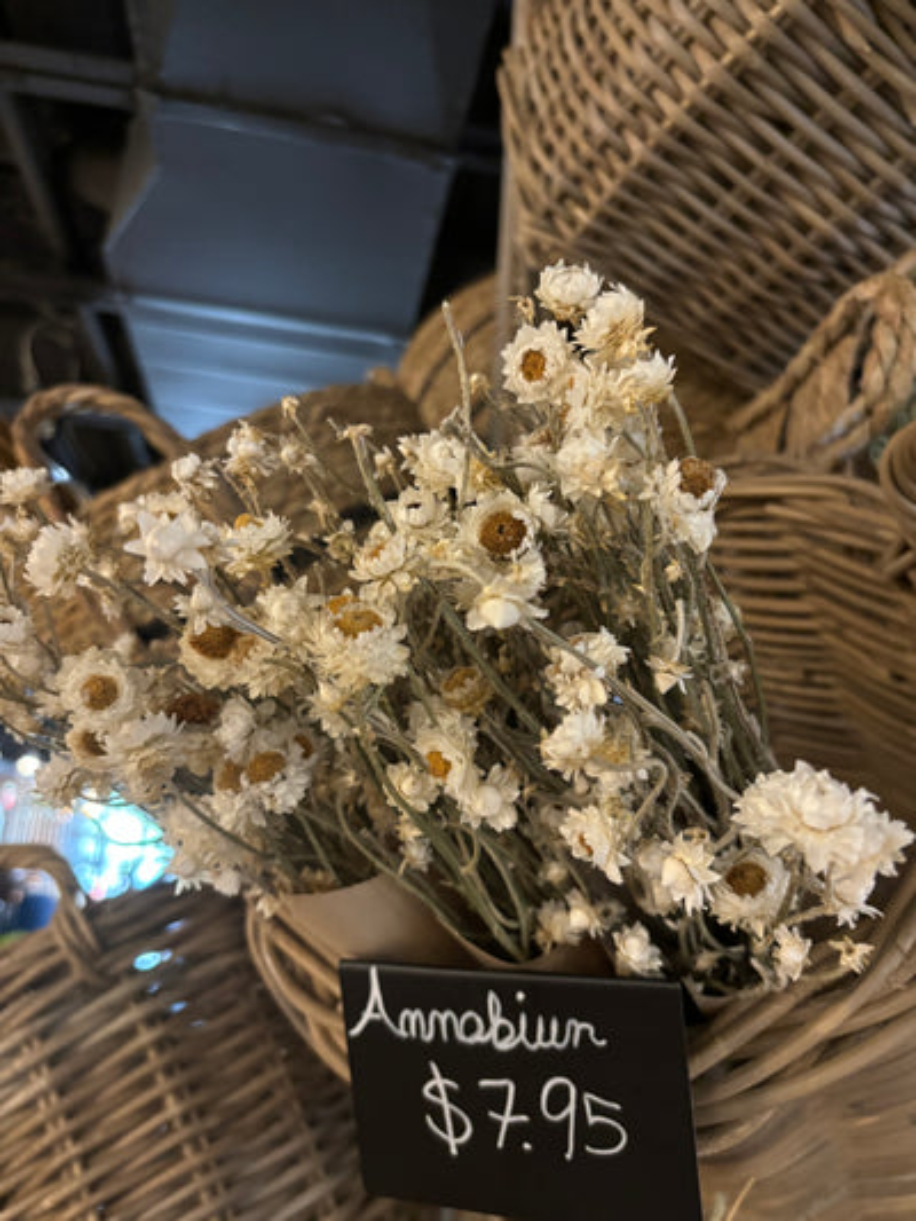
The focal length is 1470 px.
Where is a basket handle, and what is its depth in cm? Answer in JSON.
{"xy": [85, 402], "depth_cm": 110.4}
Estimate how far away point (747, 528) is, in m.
1.00
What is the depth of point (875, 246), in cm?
103.2
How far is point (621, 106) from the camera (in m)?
1.03
